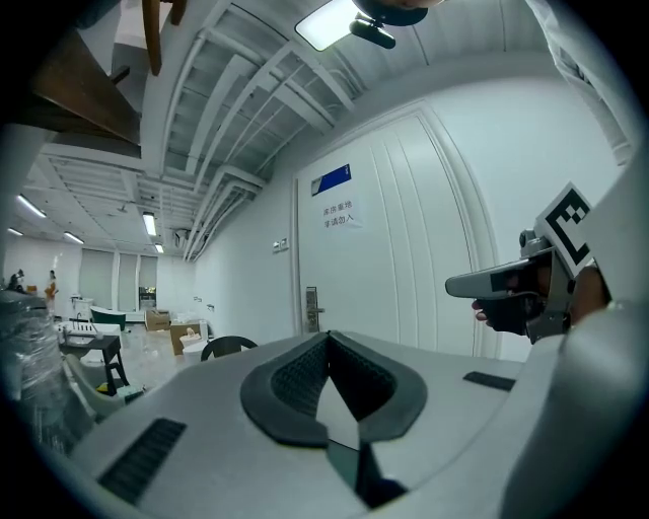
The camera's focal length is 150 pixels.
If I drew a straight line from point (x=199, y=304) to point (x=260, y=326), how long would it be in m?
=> 3.86 meters.
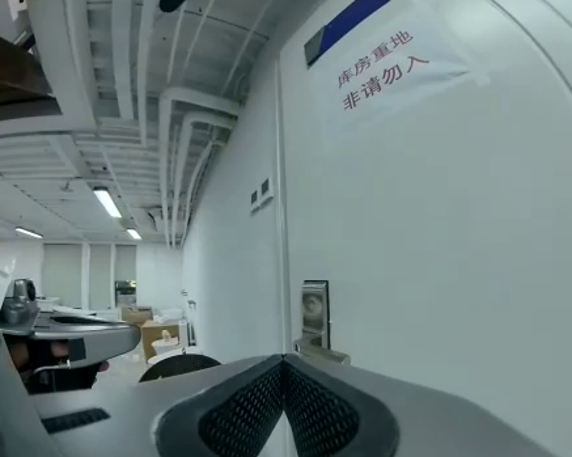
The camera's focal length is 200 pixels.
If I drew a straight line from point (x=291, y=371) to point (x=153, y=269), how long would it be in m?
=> 5.36 meters.
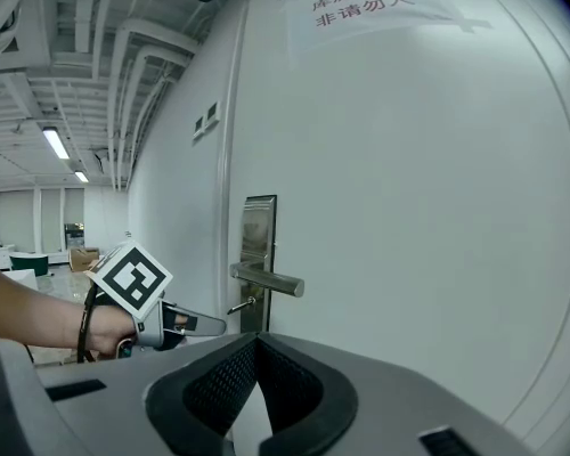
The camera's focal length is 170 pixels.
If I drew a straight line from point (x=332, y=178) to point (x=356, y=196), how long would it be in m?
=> 0.04 meters.
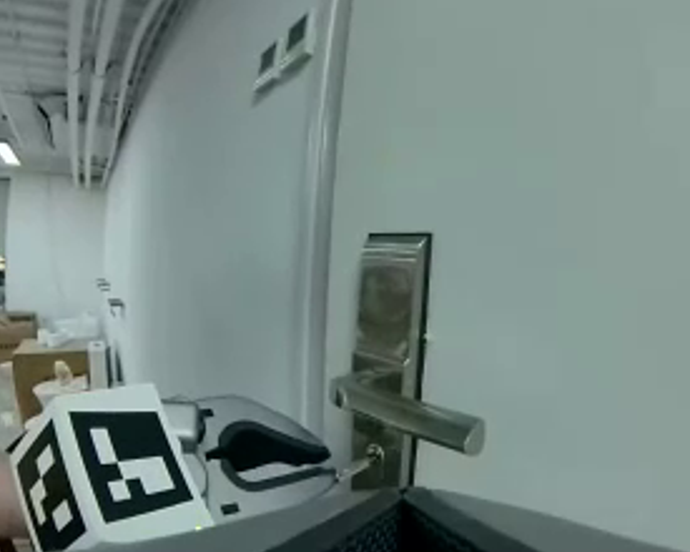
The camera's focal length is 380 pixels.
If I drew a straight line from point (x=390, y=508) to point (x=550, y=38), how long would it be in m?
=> 0.29 meters.
